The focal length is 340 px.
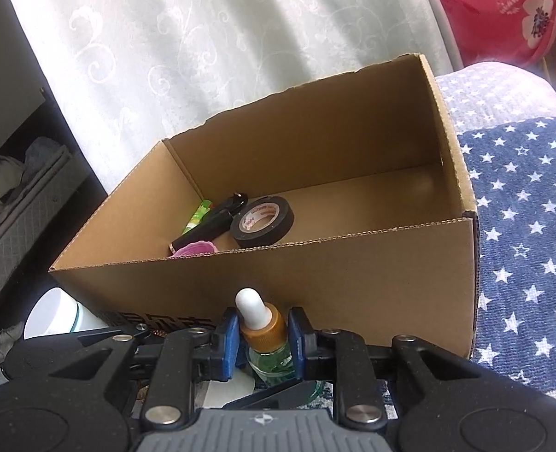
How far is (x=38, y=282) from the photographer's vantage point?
153.6cm

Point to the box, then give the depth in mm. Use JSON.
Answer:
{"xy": [359, 260], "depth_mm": 123}

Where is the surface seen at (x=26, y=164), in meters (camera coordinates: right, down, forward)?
(-1.663, -0.418, 1.813)

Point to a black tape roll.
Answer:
[262,223]

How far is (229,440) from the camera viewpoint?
0.050 meters

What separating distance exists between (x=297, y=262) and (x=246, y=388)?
108 millimetres

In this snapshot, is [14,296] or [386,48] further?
[14,296]

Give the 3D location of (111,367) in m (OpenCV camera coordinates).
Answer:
(-0.038, 0.033, 0.068)

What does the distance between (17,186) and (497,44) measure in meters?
2.537

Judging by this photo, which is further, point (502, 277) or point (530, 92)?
point (530, 92)

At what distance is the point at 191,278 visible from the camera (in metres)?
0.163

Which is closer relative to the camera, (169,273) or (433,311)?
(433,311)

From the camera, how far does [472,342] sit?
0.144 meters

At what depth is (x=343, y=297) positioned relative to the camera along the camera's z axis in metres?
0.141

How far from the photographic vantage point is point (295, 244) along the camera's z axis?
0.126 m

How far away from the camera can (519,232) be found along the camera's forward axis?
0.652 feet

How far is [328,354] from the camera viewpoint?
93mm

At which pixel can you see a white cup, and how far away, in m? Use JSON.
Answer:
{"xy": [55, 315], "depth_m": 0.187}

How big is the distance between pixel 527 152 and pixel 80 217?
2.168 meters

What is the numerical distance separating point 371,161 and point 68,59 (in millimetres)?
444
